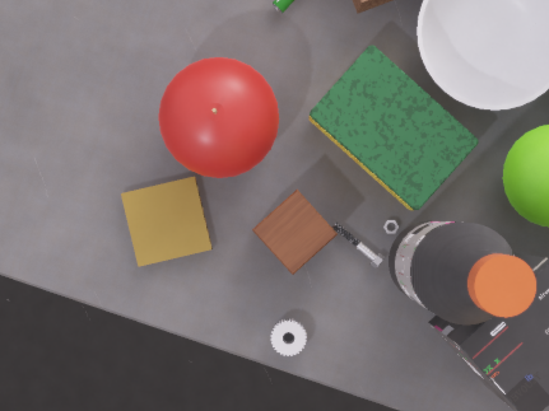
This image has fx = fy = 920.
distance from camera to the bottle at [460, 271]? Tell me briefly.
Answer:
Maybe 47.6 cm.
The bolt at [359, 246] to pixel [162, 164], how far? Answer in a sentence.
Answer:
They're about 15.5 cm apart.
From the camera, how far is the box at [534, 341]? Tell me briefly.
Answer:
Close to 55.0 cm.
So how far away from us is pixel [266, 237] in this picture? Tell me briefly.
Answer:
Maybe 62.8 cm.
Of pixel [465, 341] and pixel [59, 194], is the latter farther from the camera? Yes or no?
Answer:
yes
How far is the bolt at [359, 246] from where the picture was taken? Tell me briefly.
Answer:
Estimated at 66.2 cm.
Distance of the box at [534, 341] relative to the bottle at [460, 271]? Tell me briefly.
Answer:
Around 10.8 cm, point to point.
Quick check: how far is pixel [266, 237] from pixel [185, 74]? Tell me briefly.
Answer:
approx 12.2 cm
